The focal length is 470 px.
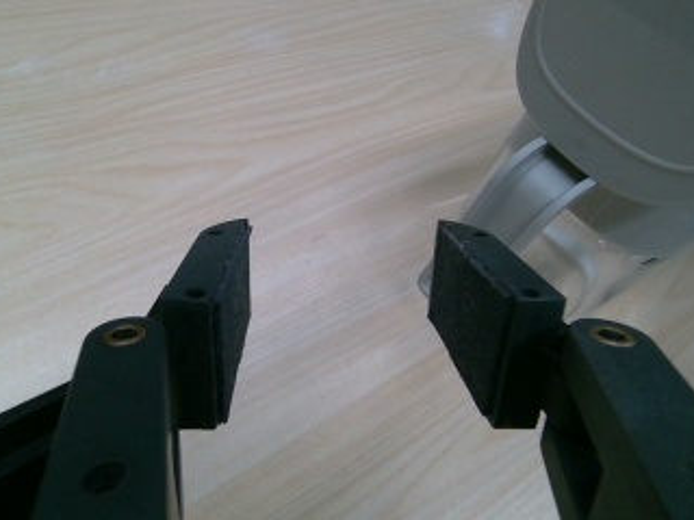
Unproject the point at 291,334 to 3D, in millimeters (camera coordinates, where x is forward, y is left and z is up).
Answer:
(188, 23, -30)

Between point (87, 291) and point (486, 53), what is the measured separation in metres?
0.35

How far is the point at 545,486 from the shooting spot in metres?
0.18

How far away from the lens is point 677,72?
0.12 meters

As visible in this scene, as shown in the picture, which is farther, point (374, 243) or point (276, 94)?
point (276, 94)

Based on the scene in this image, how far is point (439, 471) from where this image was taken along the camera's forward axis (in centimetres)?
17.2

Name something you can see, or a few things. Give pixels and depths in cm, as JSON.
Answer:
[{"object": "lid", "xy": [649, 98], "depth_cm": 12.4}]

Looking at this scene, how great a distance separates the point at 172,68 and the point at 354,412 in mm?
222

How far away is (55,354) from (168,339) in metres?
0.11

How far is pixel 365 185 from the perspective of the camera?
25.3 centimetres

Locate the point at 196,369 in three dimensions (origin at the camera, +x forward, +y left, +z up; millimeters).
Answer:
(79, 26, -19)

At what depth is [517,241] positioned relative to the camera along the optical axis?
155 millimetres

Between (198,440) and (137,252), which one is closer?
(198,440)

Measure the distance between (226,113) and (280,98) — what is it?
0.126 feet

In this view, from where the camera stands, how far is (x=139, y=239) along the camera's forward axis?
195 mm

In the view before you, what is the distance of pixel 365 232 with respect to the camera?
232 millimetres

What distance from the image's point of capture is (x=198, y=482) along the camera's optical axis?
0.15 m

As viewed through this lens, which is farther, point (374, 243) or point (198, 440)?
point (374, 243)
